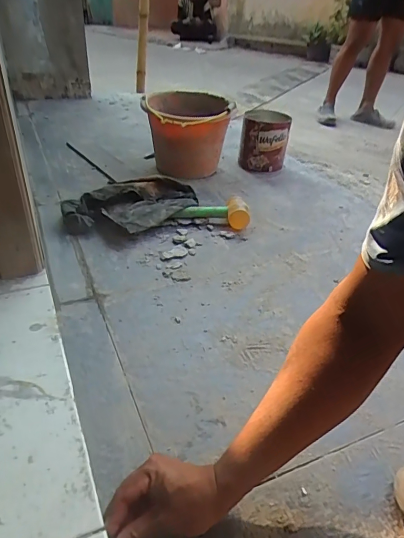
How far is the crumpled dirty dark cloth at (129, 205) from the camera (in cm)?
93.8
